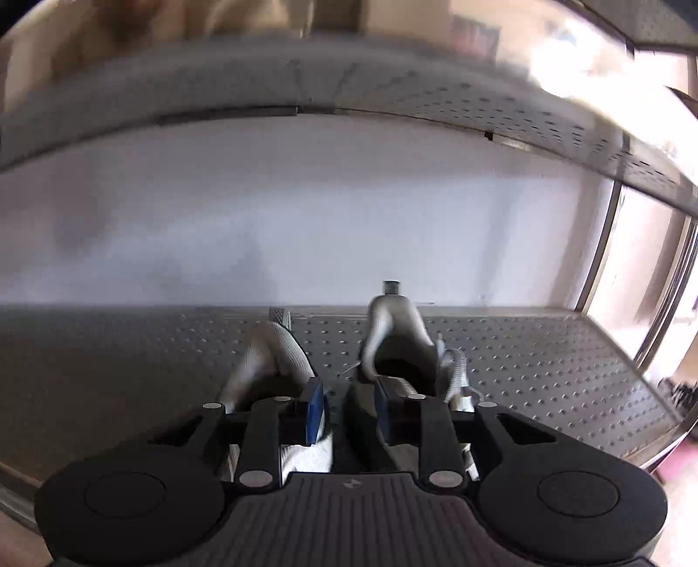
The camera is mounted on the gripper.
Depth reading at pixel x=395, y=274? Measure in cm.
43.6
Pixel x=367, y=189 closer than 74 centimetres to the lens? (Y/N)
Y
Estimate the distance between the camera and pixel x=137, y=484. Measure in cm.
4.5
What distance separates pixel x=413, y=166 from the camera? Measure in cm.
36.8
distance from camera to pixel x=321, y=355? Measure in cm.
35.3
